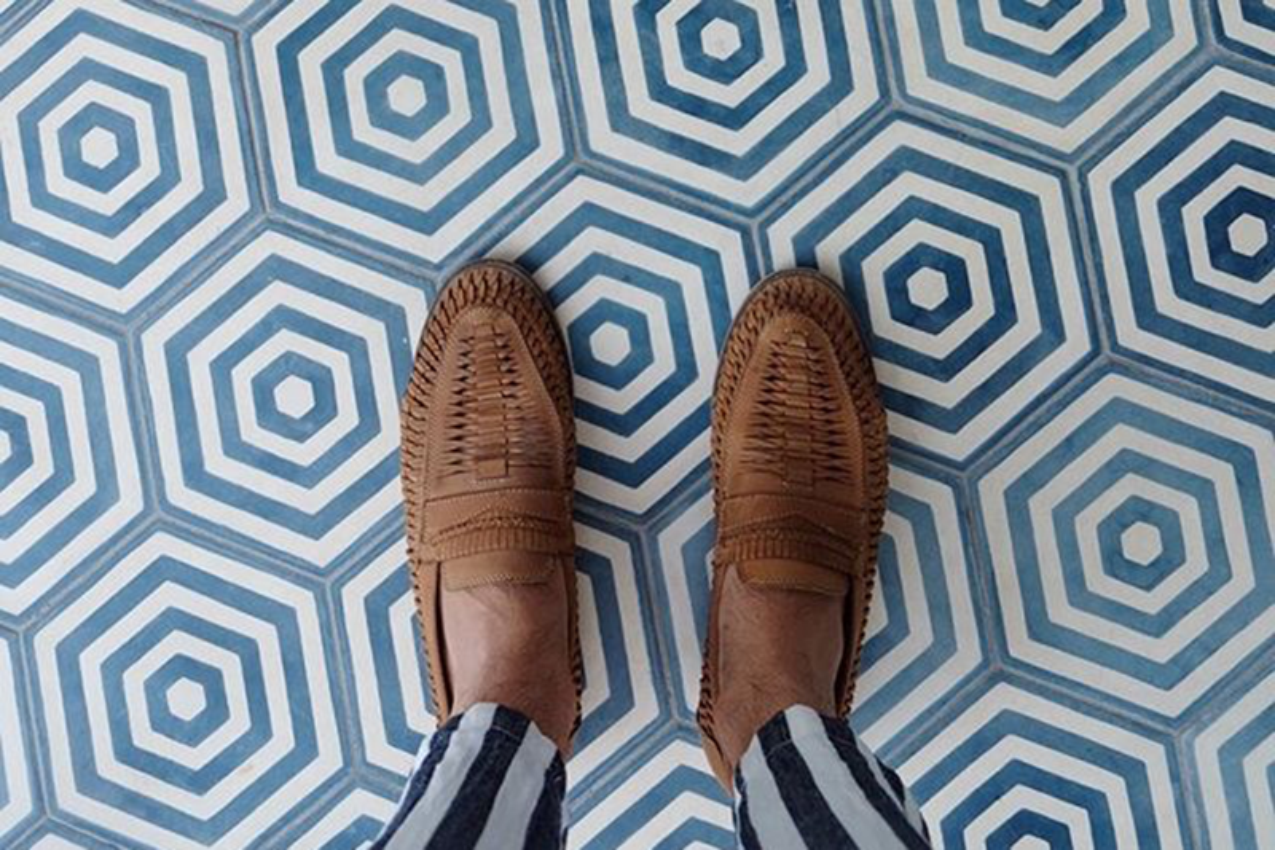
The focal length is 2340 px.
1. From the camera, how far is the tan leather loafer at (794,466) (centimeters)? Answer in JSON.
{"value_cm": 131.6}
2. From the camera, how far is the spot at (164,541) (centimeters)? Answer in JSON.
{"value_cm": 134.8}
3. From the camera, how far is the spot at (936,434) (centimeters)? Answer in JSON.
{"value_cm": 133.0}
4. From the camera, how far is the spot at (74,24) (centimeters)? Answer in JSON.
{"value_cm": 133.2}
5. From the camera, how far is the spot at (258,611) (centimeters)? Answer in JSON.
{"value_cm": 134.9}
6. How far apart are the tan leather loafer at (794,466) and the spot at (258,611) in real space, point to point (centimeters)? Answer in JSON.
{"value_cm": 32.0}
